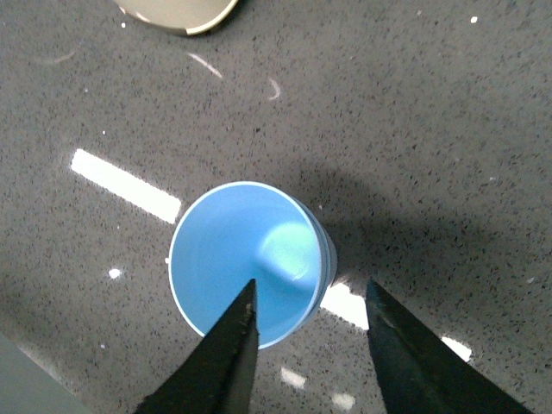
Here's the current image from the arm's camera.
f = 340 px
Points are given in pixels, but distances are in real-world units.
How distant is the spot at column 416, row 103 from the spot at column 477, row 251? A rough figure will do.
approx. 0.10m
Work out whether the spot at column 466, row 138 or the spot at column 256, row 155 is the more distant one.
the spot at column 256, row 155
If I drew a straight line from the spot at column 466, row 138 to the spot at column 367, row 260, how long would it be? A rough figure will do.
approx. 0.10m
distance camera the spot at column 477, row 251
A rough figure will do.
approx. 0.21m
What distance is the spot at column 416, row 103 from the camera at? A rough figure will do.
approx. 0.23m
Depth reading at the spot at column 104, row 261? A rough figure will do.
approx. 0.30m
From where this photo was taken, how far away is the spot at column 367, row 260? A rough figure will do.
approx. 0.23m
how far away is the spot at column 103, row 128 from the camera in this shot
A rough figure will do.
approx. 0.32m
